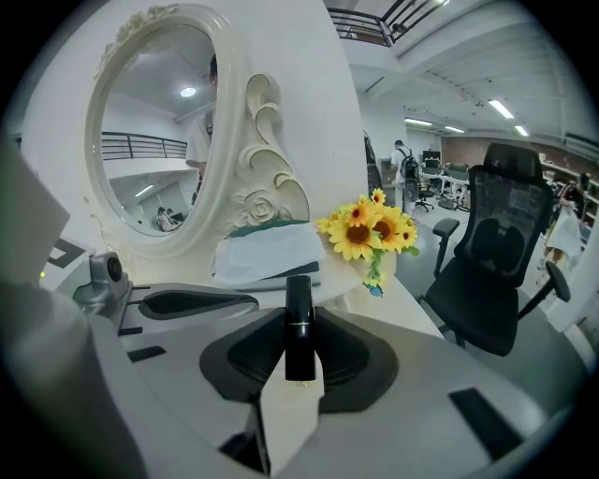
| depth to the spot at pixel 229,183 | 21.8 cm |
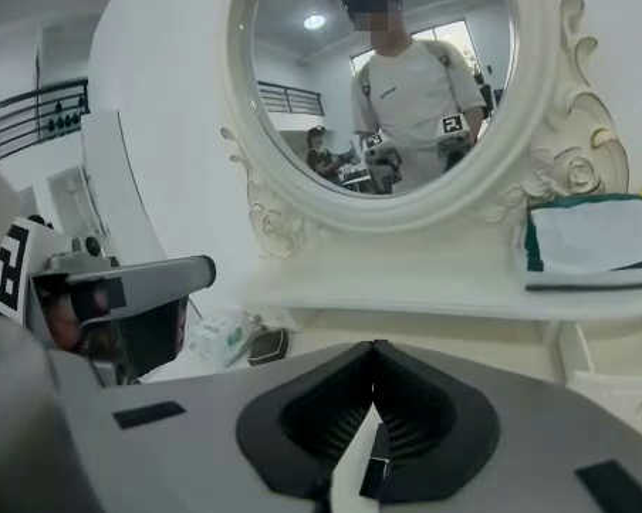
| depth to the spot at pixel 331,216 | 35.4 cm |
